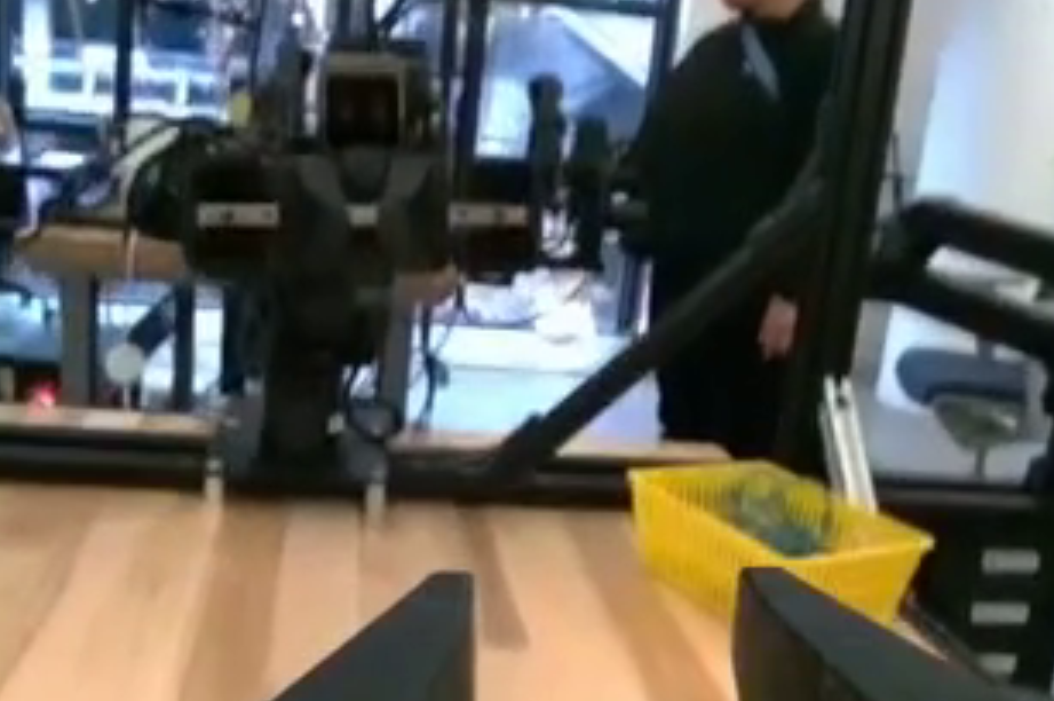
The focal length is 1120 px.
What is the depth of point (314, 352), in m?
0.74
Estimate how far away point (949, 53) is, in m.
3.73
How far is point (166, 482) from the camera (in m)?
0.76
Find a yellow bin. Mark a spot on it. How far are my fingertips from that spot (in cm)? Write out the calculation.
Where the fingertips would meet: pixel (618, 622), depth ≈ 11.0 cm
Yellow bin: pixel (695, 548), depth ≈ 64.7 cm
Ahead = object depth - fingertip depth = 64.7 - 11.0 = 53.7 cm
Right of the fingertips ≈ 9.4 cm
Down from the fingertips ≈ 5.1 cm
Total distance = √(ahead² + right² + down²) = √(53.7² + 9.4² + 5.1²) = 54.8 cm
